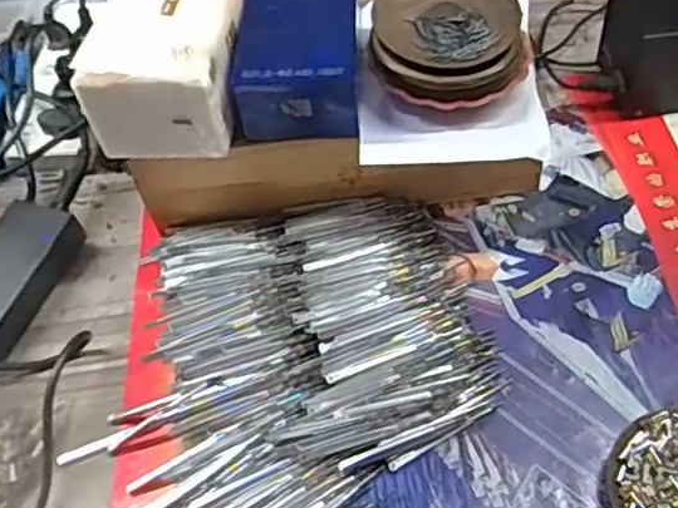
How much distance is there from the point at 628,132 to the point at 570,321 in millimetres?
228

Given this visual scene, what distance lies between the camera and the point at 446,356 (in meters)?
0.567

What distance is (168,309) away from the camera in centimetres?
60.2

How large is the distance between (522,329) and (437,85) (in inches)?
8.02

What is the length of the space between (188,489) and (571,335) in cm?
30.0

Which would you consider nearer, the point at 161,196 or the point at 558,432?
the point at 558,432

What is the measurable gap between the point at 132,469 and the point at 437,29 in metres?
0.397

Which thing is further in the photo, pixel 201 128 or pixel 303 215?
pixel 303 215

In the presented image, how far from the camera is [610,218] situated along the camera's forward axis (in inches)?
25.67

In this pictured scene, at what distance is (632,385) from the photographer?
550mm

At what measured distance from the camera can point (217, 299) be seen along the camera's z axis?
59.3 centimetres

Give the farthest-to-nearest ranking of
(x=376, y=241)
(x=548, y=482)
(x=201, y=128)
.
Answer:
(x=376, y=241), (x=201, y=128), (x=548, y=482)

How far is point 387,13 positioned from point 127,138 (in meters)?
0.222

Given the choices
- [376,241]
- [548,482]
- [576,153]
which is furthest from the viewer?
[576,153]

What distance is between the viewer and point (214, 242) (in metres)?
0.636

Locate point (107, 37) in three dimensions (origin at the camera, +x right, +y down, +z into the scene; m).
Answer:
(-0.157, -0.151, 0.557)

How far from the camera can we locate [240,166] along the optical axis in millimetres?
640

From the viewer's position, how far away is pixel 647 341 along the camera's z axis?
56.9 centimetres

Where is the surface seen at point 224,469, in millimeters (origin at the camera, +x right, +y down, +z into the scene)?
(-75, 145, 533)

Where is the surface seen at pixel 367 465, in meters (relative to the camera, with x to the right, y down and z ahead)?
(0.021, 0.146, 0.531)

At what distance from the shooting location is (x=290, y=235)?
0.639m

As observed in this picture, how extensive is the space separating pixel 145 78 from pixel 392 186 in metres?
0.227

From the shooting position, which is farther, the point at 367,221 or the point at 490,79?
the point at 367,221
